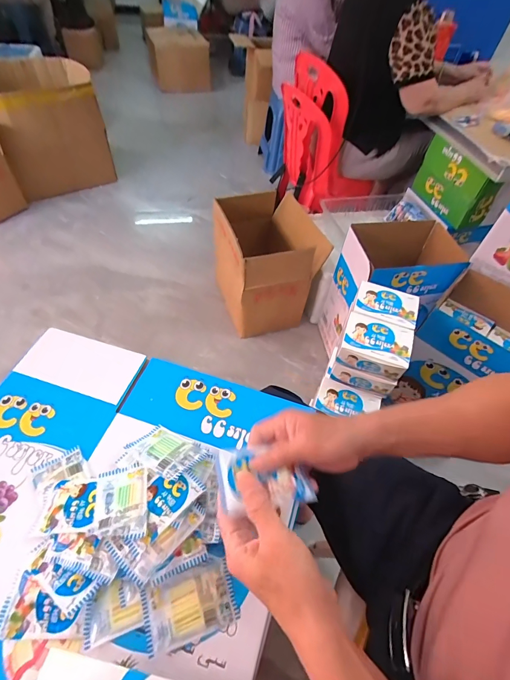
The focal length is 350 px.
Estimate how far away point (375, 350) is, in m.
0.74
